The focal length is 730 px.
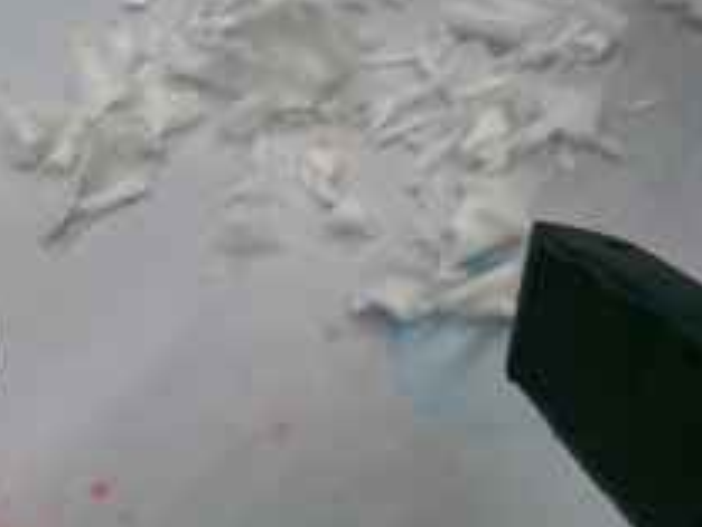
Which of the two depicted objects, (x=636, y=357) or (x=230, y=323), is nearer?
(x=636, y=357)

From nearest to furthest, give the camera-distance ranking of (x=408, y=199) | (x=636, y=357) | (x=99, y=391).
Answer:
1. (x=636, y=357)
2. (x=99, y=391)
3. (x=408, y=199)

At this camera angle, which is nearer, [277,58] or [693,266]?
[693,266]

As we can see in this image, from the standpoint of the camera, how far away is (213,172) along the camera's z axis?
23.0 cm

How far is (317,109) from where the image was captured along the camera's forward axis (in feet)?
0.801

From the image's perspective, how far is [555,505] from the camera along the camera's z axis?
0.517 feet

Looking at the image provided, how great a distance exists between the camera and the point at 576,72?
24.5 centimetres

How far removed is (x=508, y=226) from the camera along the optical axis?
19.8cm

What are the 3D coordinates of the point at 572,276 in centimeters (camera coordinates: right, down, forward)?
(2.3, 0.2, 8.2)

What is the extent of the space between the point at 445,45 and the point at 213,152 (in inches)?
3.40

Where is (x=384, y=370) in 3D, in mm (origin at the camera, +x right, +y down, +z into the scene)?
(7, 26, 180)

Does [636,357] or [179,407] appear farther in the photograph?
[179,407]

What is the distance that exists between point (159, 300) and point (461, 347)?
8.2 cm

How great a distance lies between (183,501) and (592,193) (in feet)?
0.444

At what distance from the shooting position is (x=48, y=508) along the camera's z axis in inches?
6.29

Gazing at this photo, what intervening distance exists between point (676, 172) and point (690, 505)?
16.1cm

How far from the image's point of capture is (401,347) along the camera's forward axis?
18.4 centimetres

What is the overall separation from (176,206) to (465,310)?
93 mm

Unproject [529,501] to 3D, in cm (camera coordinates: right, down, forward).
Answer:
(3.6, 5.0, 15.8)

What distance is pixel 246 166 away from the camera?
230 mm

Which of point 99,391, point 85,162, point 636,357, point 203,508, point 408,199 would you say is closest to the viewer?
point 636,357

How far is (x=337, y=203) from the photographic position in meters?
0.215

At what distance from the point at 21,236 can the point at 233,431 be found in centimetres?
10.3
